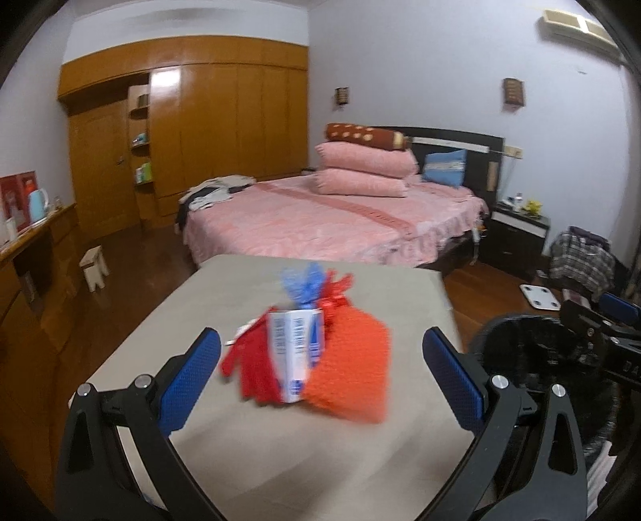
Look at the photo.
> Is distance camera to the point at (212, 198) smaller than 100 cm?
No.
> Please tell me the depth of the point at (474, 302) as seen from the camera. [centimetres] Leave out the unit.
124.0
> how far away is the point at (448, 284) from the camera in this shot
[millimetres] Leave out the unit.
1425
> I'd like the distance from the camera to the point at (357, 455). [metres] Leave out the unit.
0.201
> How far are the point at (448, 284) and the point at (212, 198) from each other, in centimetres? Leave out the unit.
163.3
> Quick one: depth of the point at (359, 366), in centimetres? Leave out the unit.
26.8
